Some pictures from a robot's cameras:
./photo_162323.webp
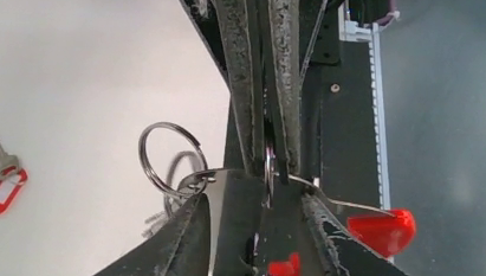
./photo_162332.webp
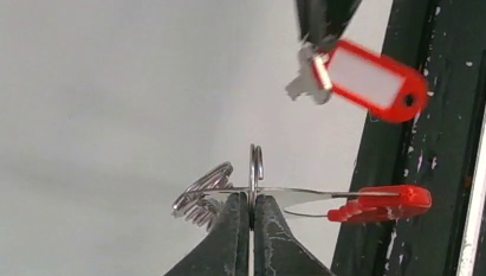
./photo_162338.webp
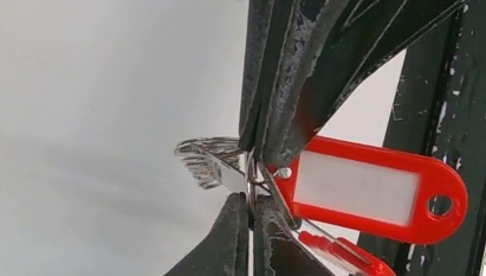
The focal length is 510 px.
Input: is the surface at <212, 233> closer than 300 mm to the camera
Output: yes
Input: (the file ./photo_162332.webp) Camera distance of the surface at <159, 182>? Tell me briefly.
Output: About 394 mm.
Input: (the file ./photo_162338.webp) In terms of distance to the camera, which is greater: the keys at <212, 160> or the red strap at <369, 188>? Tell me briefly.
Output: That's the keys.
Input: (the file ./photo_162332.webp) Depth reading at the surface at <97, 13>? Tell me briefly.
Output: About 441 mm.
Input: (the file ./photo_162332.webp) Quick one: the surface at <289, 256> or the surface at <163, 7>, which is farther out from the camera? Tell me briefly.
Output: My answer is the surface at <163, 7>.
